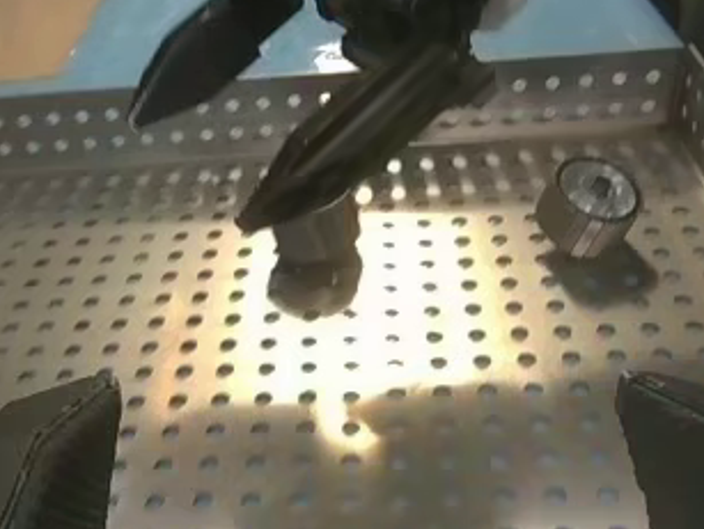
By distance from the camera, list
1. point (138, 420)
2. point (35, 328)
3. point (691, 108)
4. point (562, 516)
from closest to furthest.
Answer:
point (562, 516) → point (138, 420) → point (35, 328) → point (691, 108)

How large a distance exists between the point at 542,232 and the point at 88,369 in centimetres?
18.5

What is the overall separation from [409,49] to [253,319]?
0.12 m

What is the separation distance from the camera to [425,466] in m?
0.27

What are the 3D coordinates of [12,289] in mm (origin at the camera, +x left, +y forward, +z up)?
(140, 360, -11)

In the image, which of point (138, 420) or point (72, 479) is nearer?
point (72, 479)

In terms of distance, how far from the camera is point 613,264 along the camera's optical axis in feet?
1.14

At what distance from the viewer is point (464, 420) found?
28.4 cm

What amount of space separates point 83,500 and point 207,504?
0.18 m

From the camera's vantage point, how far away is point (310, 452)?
0.28m

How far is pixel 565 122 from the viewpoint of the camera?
1.398 ft

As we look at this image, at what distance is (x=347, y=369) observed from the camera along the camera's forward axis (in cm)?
30.8

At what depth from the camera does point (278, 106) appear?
0.43m

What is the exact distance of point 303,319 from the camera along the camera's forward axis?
0.33m

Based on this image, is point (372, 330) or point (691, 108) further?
point (691, 108)

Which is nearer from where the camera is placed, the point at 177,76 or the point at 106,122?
the point at 177,76

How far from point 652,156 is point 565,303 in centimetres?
11.6

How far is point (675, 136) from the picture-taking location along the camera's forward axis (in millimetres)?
425

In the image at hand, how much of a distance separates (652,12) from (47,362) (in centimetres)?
38.0

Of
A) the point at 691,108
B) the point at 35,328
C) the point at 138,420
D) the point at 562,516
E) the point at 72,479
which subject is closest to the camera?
the point at 72,479

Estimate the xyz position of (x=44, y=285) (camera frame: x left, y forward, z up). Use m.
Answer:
(0.127, 0.362, -0.009)

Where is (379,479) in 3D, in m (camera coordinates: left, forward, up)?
(-0.008, 0.266, -0.065)

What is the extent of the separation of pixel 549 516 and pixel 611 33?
1.061 feet
